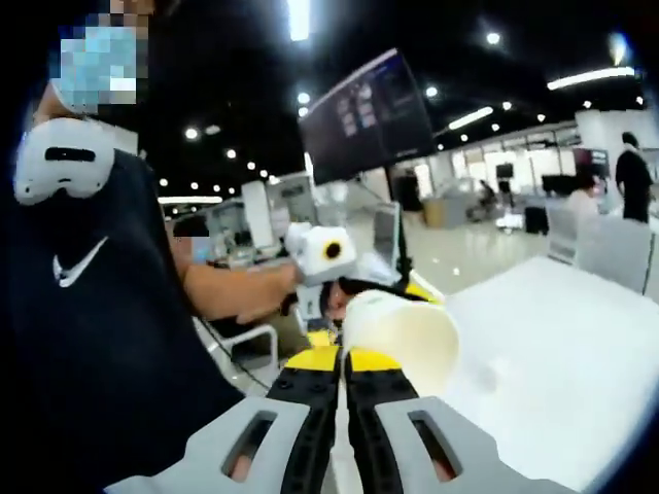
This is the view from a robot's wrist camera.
[request] Assess if pixel (454, 174) is at a larger distance from the camera than pixel (492, 248). (Y/N)
[reply] Y
[request] Let me know whether pixel (295, 83) is farther from the camera than 4 meters. (Y/N)
[reply] N
[request] what depth is pixel (276, 316) at
[reply] It's about 1.05 meters away.
